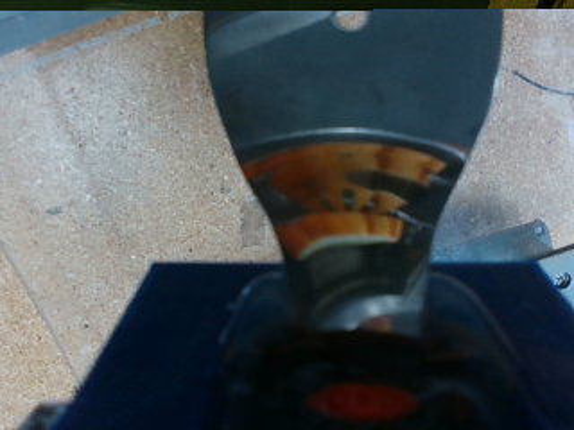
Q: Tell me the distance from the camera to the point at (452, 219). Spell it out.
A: Twenty-seven centimetres.
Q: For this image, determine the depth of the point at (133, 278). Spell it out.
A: Twenty-six centimetres.
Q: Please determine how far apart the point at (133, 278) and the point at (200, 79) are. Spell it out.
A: Ten centimetres.
